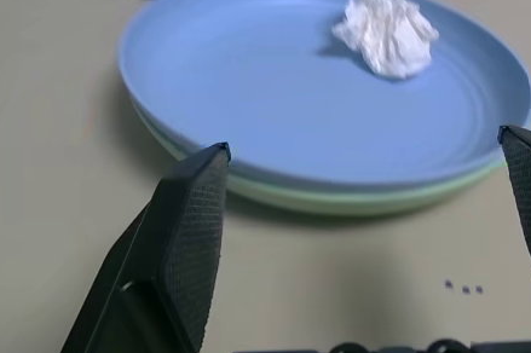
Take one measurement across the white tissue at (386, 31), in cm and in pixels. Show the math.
Actual size: about 4.0 cm
Edge pixels: (365, 60), (409, 3)
Apparent size = sqrt((409 - 365)^2 + (60 - 3)^2) = 72 px
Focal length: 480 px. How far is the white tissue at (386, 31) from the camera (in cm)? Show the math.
Distance = focal length * actual size / apparent size = 480 * 4.0 / 72 = 26.7 cm
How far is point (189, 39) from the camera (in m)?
0.257
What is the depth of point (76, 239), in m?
0.185
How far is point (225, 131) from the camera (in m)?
0.219
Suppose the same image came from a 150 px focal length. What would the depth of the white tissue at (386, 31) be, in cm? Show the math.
Distance = focal length * actual size / apparent size = 150 * 4.0 / 72 = 8.3 cm
